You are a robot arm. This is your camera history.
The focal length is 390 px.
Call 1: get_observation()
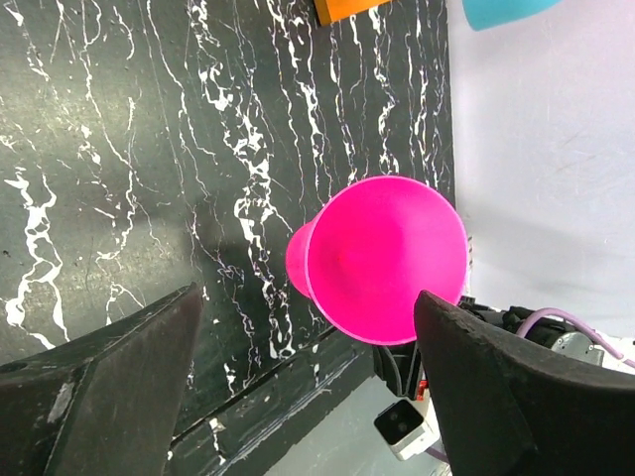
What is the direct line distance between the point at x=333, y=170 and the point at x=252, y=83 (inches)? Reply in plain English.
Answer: Straight line: 6.3 inches.
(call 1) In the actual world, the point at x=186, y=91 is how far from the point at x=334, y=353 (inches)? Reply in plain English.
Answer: Best guess: 15.7 inches.
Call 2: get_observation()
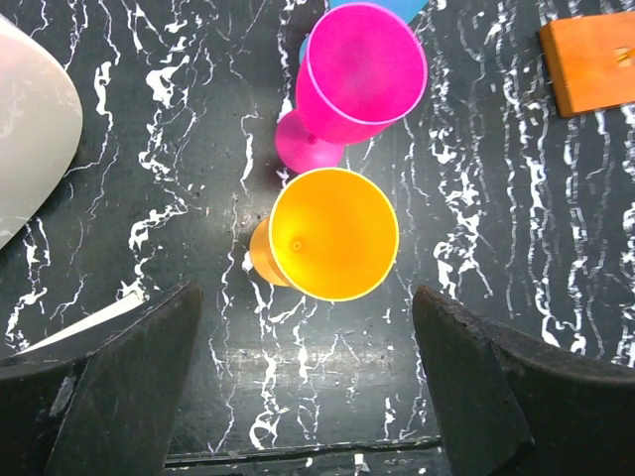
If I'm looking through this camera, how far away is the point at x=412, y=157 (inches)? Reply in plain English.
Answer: Roughly 17.4 inches from the viewpoint.
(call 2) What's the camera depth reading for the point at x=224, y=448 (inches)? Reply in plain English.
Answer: Roughly 14.6 inches from the viewpoint.
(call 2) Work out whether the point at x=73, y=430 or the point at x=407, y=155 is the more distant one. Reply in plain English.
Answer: The point at x=407, y=155 lies farther out.
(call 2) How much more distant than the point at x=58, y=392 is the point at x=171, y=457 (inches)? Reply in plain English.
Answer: The point at x=171, y=457 is 11.5 inches farther back.
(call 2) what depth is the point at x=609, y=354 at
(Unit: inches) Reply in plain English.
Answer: Its depth is about 19.3 inches.
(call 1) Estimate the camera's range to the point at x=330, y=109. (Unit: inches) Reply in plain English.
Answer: 20.0 inches from the camera.
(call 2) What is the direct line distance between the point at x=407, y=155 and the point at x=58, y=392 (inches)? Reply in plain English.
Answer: I get 16.6 inches.
